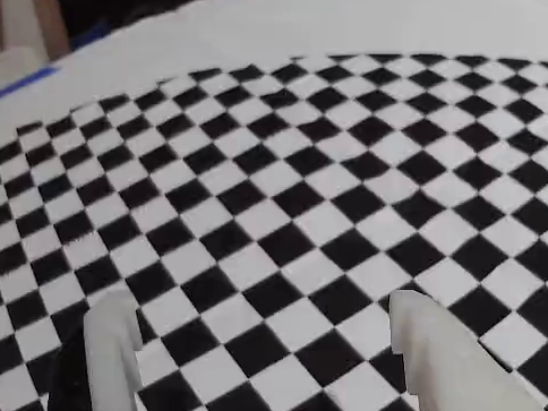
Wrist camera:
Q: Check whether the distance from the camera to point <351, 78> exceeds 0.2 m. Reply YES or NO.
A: YES
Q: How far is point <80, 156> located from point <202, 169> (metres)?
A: 0.084 m
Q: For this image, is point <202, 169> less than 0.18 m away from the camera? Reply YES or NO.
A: NO
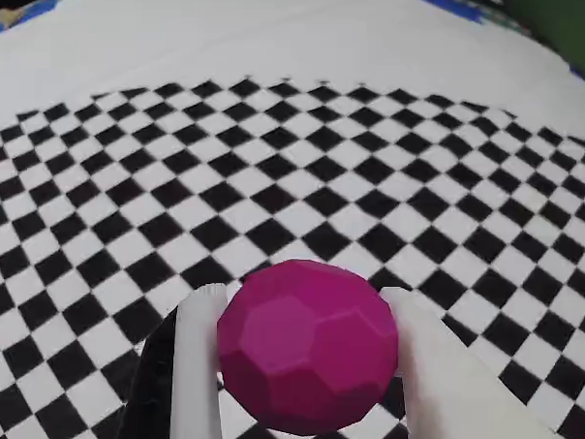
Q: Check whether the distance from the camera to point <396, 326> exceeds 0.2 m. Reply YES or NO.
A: NO
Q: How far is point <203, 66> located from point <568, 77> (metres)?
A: 0.333 m
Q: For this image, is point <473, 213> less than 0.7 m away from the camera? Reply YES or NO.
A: YES
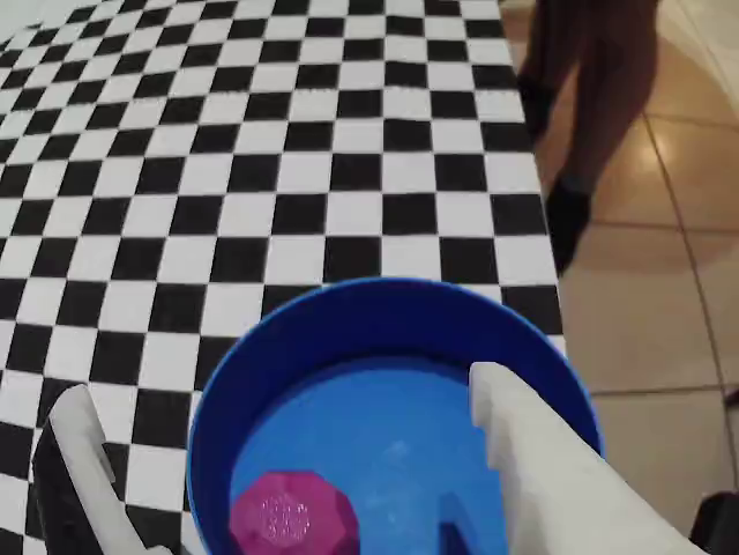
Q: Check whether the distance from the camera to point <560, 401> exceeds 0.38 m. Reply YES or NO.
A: NO
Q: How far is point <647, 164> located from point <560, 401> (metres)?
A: 0.925 m
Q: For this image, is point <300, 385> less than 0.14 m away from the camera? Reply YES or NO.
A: NO
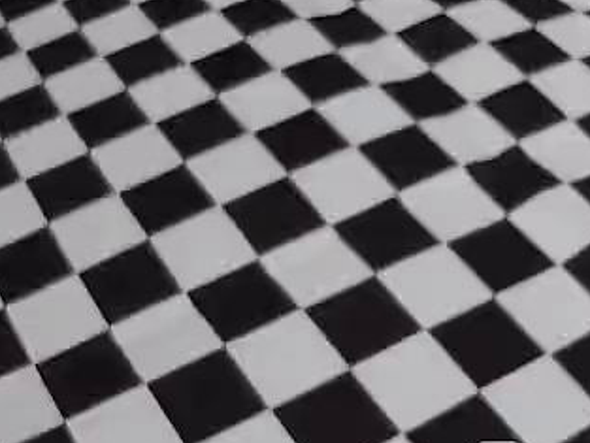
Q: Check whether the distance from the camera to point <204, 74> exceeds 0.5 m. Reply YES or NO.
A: NO
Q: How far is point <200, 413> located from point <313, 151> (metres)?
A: 0.087 m
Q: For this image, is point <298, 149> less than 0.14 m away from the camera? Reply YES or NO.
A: NO
